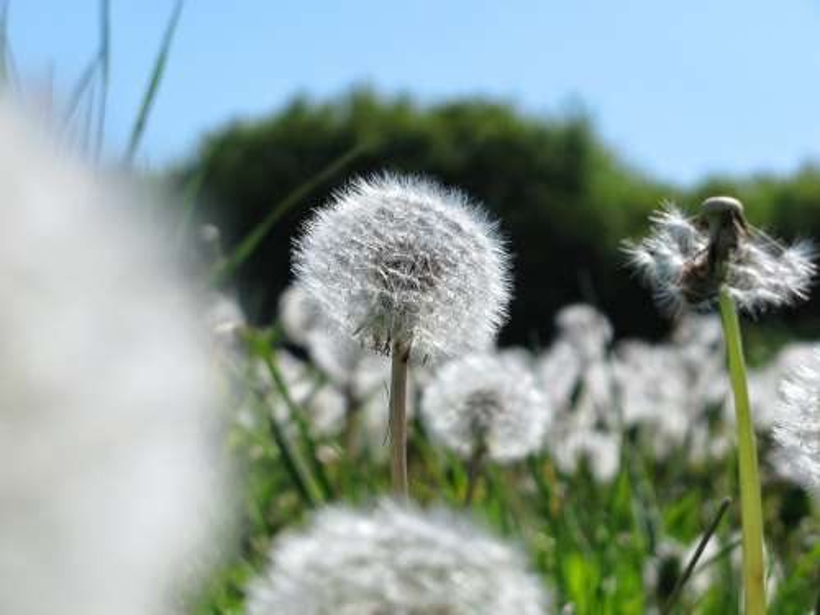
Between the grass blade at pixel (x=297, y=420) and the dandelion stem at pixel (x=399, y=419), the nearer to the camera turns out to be the dandelion stem.
